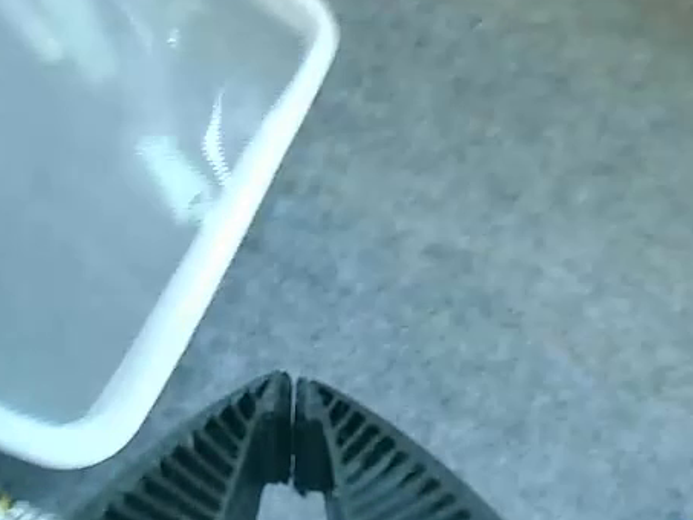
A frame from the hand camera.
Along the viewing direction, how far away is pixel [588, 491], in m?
0.261 m or so.
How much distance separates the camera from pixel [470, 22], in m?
That's 0.329 m.
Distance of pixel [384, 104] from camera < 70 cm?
Yes.
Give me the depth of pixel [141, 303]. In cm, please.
23.4 cm or so.
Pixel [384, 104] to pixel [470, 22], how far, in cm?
It comes to 7.3 cm.
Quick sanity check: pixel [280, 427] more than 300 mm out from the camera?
No.
